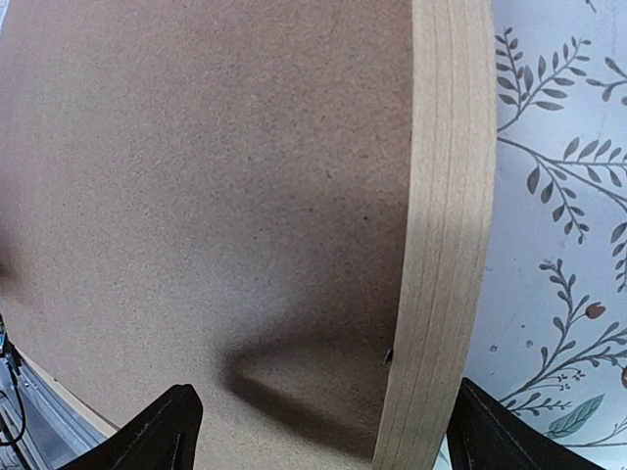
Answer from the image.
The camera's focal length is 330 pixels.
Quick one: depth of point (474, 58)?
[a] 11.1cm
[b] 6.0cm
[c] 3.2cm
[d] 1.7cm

b

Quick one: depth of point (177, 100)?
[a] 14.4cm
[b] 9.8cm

b

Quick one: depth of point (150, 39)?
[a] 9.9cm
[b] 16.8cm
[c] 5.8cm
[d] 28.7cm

a

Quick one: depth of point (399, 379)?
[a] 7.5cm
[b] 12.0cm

a

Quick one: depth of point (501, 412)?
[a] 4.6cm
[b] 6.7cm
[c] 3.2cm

b

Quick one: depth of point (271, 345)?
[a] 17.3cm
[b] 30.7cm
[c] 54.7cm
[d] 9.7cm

d

